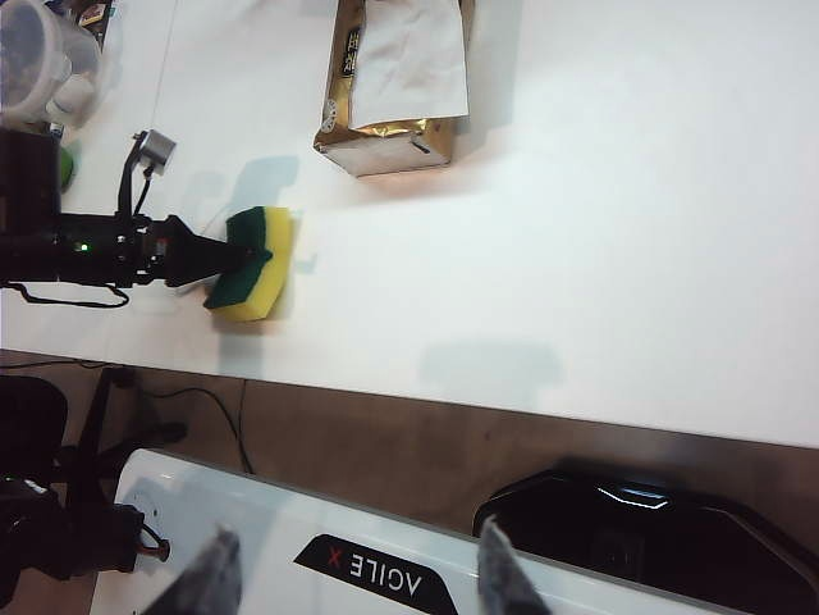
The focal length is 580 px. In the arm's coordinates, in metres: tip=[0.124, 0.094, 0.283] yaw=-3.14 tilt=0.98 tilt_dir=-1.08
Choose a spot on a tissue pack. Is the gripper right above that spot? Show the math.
Tissue pack: pixel (390, 90)
Spot straight below the gripper: (800, 486)
Gap right in the image ≈ -0.159 m
Gap up in the image ≈ 0.266 m
Image right, in the arm's axes = (cos(yaw), sin(yaw)) = (cos(-3.14), sin(-3.14)) = (-1.000, -0.002)
Image up, in the arm's axes = (-sin(yaw), cos(yaw)) = (0.002, -1.000)
Move = gap right * image right + gap up * image up = -0.159 * (-1.000, -0.002) + 0.266 * (0.002, -1.000) = (0.160, -0.266) m
Target = tip + move = (0.124, 0.094) + (0.160, -0.266) = (0.284, -0.172) m
Distance to move = sqrt(0.160^2 + (-0.266)^2) = 0.310 m
Lined up (within 0.02 m)? 0.310 >= 0.02, so no
